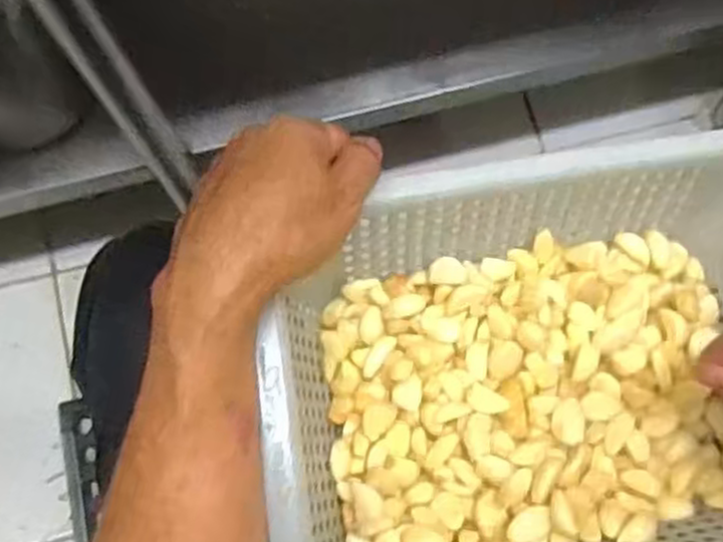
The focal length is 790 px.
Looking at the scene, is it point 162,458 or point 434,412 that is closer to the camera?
point 162,458

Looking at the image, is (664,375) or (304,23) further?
(304,23)

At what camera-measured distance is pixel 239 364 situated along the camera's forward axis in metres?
0.363

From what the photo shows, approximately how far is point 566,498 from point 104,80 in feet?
1.411

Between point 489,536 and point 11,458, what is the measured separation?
0.685 meters

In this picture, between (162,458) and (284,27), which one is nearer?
(162,458)

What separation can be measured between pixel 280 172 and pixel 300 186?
0.012 metres

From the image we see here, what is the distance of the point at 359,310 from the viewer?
48.5 centimetres

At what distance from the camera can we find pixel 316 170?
0.384 metres

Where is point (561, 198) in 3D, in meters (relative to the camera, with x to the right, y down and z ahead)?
(0.116, -0.041, 0.453)

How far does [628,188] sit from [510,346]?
0.115m

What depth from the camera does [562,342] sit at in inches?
18.46

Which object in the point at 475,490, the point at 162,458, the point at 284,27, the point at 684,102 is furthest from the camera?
the point at 684,102

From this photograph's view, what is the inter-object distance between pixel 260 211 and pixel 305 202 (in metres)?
0.023

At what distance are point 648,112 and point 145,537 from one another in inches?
31.89

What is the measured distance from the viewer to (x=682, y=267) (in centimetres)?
49.6

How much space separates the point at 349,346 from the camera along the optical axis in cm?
47.7

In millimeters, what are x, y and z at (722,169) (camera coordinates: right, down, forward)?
(205, -58, 444)

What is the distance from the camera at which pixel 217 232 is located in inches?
14.37

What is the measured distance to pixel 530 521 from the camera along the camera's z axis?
0.427 meters

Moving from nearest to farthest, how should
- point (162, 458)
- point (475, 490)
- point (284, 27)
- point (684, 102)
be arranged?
point (162, 458) < point (475, 490) < point (284, 27) < point (684, 102)

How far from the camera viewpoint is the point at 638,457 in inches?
17.50

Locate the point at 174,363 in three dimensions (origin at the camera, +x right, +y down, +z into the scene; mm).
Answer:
(-82, 41, 349)
